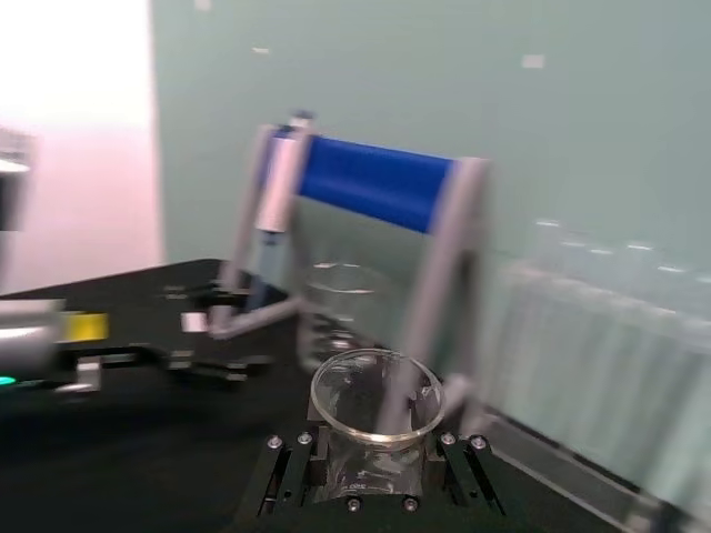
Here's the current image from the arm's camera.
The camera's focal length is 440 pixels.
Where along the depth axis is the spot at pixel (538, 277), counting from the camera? I'd estimate 37.9 centimeters.
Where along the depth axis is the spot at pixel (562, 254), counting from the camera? I'd estimate 36.3 centimeters.
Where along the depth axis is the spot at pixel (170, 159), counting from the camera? I'd estimate 94.9 centimeters.
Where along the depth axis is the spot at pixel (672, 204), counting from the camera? I'd estimate 34.5 centimeters.
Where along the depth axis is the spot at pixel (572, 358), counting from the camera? I'd estimate 42.4 centimeters.
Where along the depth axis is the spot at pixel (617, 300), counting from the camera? I'd estimate 33.9 centimeters.
